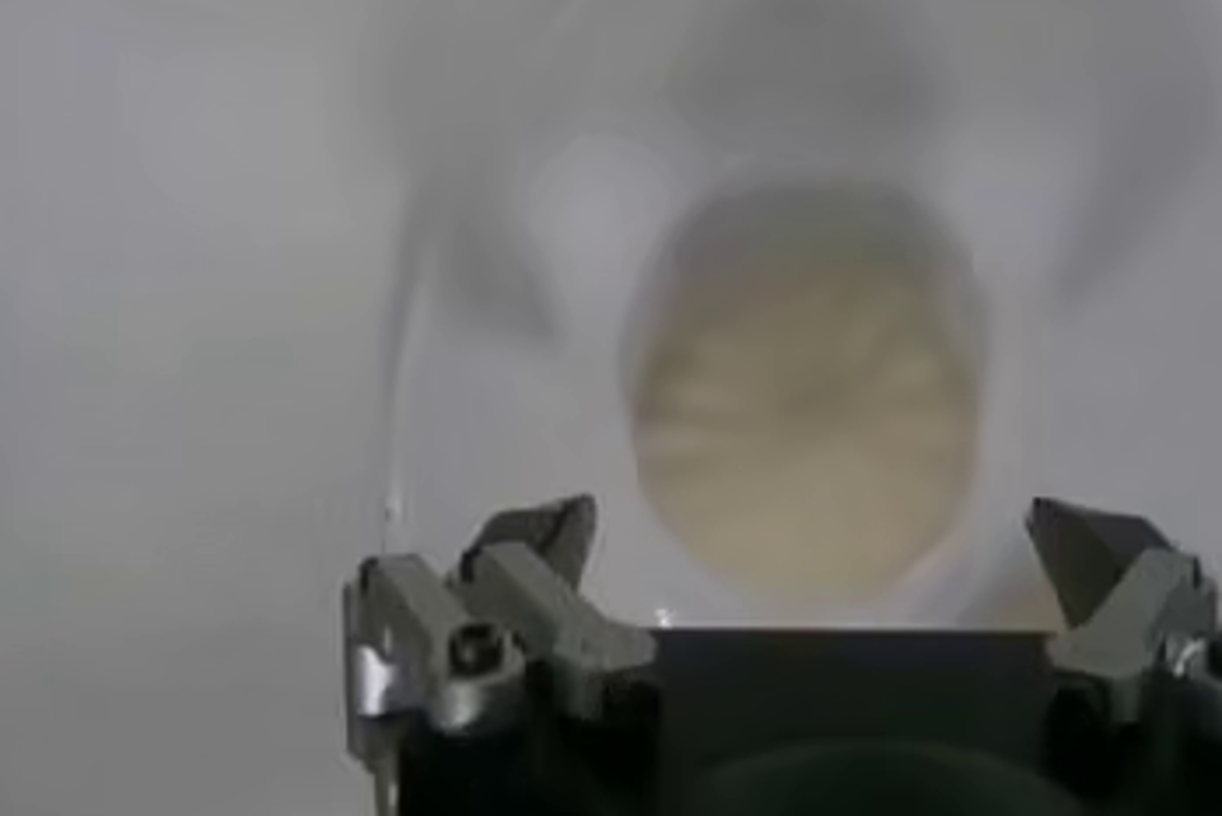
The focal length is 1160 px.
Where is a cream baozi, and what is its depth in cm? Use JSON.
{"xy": [810, 404], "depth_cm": 27.7}
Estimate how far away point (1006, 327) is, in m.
0.284
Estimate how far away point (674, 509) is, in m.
0.275
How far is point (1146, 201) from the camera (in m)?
0.288
